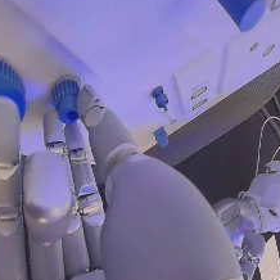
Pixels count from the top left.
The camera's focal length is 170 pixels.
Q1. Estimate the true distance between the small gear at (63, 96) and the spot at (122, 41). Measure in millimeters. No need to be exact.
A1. 50 mm.

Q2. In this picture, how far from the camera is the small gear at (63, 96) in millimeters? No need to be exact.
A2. 112 mm.

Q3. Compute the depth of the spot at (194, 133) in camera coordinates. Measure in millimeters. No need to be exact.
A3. 430 mm.

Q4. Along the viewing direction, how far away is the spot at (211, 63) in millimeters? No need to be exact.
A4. 181 mm.

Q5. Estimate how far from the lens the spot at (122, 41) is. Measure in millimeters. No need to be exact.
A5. 103 mm.

